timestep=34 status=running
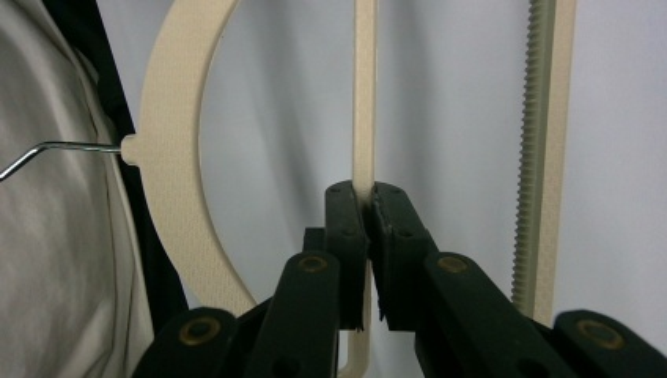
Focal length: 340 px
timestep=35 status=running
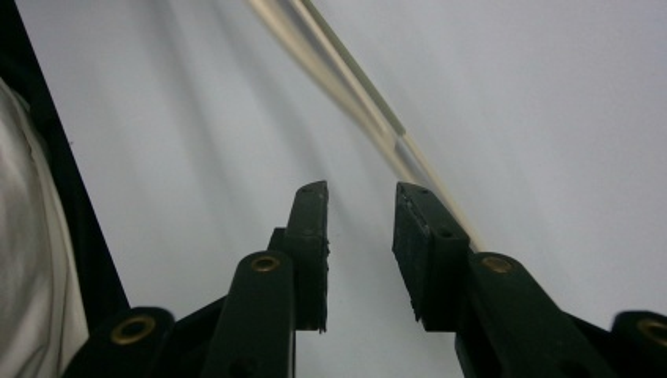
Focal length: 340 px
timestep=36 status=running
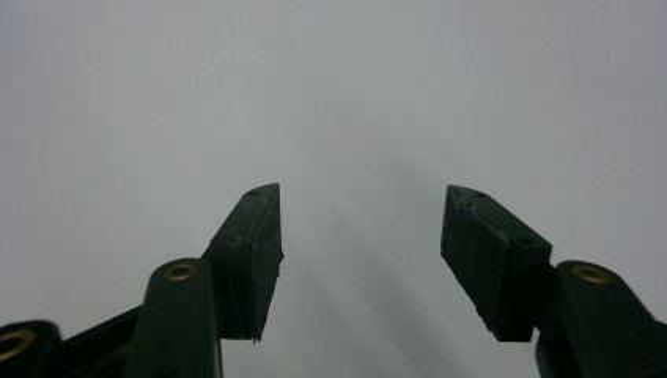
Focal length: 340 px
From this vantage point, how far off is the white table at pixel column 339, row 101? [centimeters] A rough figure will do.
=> 22
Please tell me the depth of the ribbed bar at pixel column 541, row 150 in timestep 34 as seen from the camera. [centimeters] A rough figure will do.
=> 8
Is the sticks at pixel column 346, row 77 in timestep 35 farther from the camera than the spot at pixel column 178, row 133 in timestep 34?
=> yep
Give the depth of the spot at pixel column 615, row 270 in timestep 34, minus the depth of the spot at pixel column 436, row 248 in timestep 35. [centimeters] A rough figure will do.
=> 9
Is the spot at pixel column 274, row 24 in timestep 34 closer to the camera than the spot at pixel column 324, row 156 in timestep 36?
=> yep
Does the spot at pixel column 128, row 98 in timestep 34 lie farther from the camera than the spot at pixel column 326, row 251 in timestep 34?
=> yep
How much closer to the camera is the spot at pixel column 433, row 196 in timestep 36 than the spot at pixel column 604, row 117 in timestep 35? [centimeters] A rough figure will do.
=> 5
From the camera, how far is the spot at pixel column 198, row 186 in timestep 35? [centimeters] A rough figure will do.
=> 22
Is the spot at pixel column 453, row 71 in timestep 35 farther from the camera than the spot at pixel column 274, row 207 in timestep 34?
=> yep
